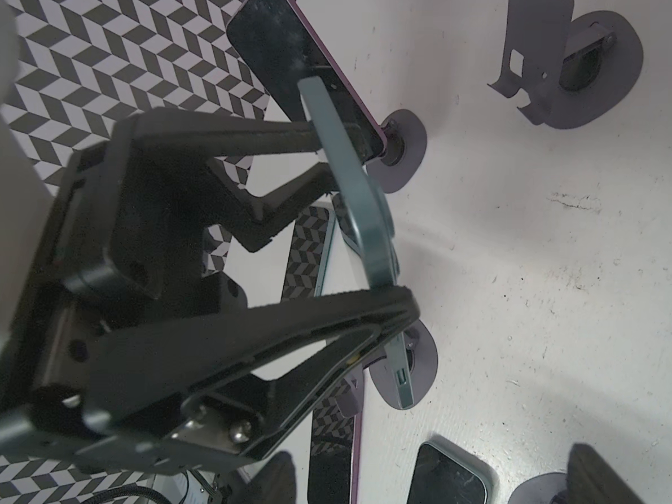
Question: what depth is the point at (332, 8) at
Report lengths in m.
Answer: 0.528 m.

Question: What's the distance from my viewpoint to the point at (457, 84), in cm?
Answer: 35.6 cm.

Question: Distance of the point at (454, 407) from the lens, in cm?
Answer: 30.8 cm.

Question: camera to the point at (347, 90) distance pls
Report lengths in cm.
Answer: 32.8 cm.

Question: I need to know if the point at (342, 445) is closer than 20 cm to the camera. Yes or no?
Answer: No.

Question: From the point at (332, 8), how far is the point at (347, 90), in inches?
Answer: 10.6 in.

